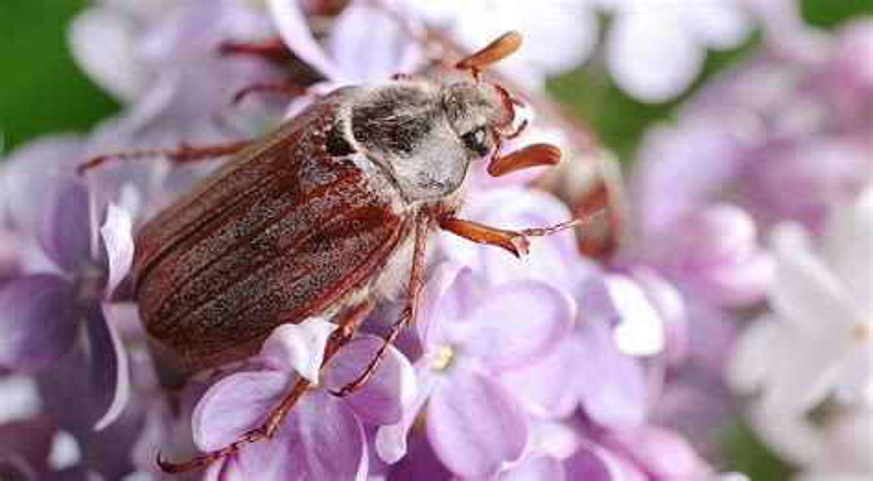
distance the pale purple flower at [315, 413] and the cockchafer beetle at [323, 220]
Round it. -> 1cm
